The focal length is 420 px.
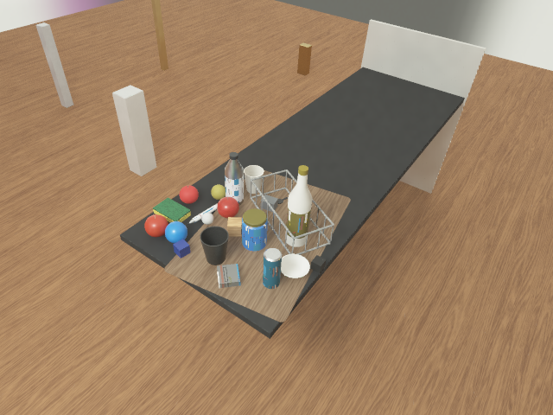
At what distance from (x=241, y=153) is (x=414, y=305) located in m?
1.144

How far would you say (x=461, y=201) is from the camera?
2726 millimetres

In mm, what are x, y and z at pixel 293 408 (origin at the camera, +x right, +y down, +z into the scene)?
(68, 810, 1685)

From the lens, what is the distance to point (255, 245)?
1.365 m

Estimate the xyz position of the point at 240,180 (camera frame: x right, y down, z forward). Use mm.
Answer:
(-128, -97, 1489)

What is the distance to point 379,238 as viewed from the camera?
8.002ft

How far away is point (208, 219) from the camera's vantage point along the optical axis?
1.449m

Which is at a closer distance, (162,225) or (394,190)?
(162,225)

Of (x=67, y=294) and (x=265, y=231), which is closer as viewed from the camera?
(x=265, y=231)

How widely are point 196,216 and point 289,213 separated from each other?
35.2 cm

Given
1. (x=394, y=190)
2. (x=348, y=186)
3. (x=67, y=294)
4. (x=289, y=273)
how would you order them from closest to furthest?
(x=289, y=273)
(x=348, y=186)
(x=67, y=294)
(x=394, y=190)

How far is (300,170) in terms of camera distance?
123.8cm

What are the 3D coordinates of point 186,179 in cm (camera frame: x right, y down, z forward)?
(-59.9, -18.6, 277.2)

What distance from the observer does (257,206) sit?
1.551m

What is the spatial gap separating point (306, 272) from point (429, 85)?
163.2 cm

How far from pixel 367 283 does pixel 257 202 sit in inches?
36.12

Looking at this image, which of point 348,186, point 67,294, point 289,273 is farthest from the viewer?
point 67,294

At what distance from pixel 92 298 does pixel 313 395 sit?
114.4 cm

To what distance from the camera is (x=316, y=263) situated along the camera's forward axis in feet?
4.327

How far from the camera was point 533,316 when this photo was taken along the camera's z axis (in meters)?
2.076

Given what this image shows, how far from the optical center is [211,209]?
151.3 centimetres

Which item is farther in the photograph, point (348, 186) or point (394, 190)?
point (394, 190)

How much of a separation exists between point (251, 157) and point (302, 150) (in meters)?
0.236
